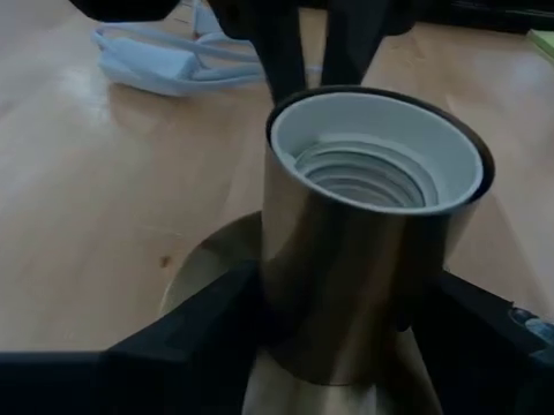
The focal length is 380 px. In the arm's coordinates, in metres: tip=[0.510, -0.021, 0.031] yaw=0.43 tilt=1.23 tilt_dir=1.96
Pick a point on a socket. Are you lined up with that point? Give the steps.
Socket: at (373, 173)
Where the gripper would land if lowered vertically: (330, 276)
Error right in the picture ≈ 0.006 m
Error up in the picture ≈ 0.006 m
Picture right, in the arm's axes = (cos(yaw), sin(yaw)) = (cos(0.43), sin(0.43)) = (0.909, 0.417)
Picture up, in the arm's axes = (-sin(yaw), cos(yaw)) = (-0.417, 0.909)
Move = error right · picture right + error up · picture up = 0.006 · (0.909, 0.417) + 0.006 · (-0.417, 0.909) = (0.003, 0.008) m
Goal = tip + move = (0.510, -0.021) + (0.003, 0.008) = (0.513, -0.013) m
Length of the move = √(0.003² + 0.008²) = 0.009 m
Lined up (within 0.02 m)? 0.009 < 0.02, so yes
